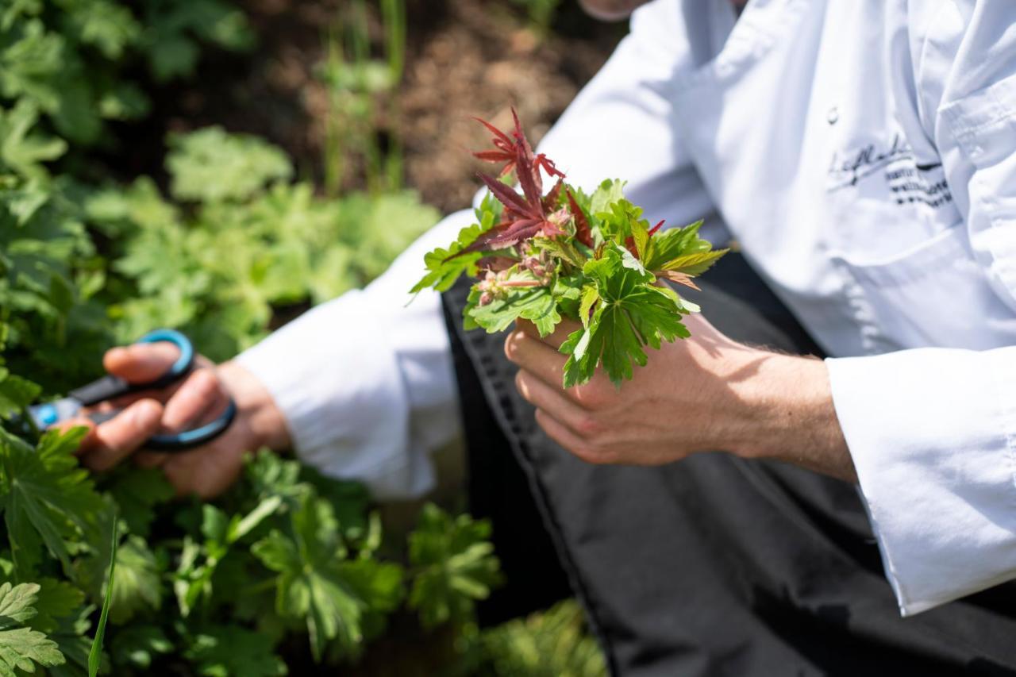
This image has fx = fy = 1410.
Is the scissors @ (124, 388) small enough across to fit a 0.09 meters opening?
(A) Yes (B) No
(A)
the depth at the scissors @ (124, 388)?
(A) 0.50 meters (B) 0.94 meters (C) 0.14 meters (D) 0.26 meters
(B)
